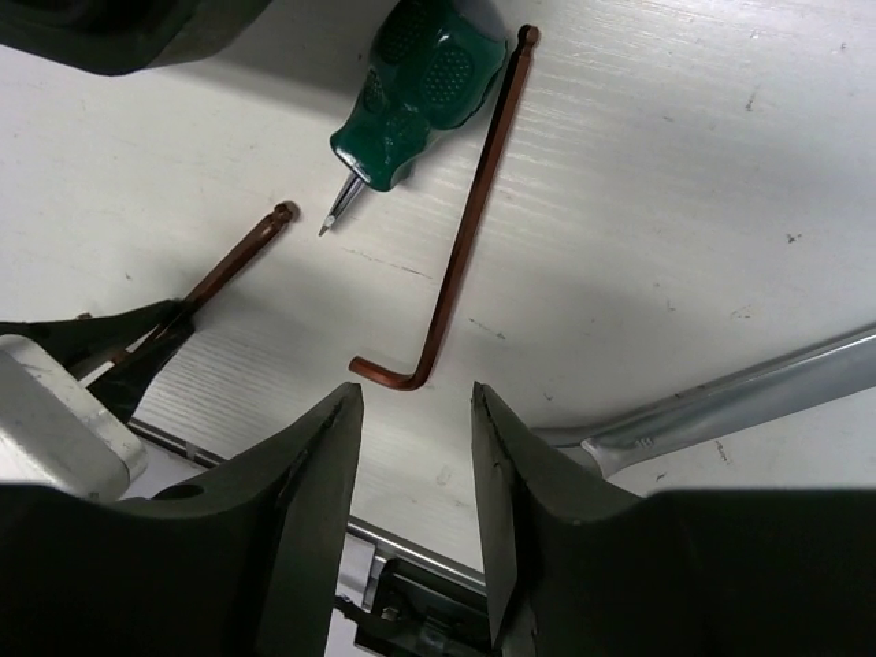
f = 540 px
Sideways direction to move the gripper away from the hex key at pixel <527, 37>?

Left.

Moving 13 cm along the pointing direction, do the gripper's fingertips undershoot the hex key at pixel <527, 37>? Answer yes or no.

No.

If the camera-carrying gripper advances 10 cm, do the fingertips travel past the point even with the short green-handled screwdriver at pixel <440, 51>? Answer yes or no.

Yes.

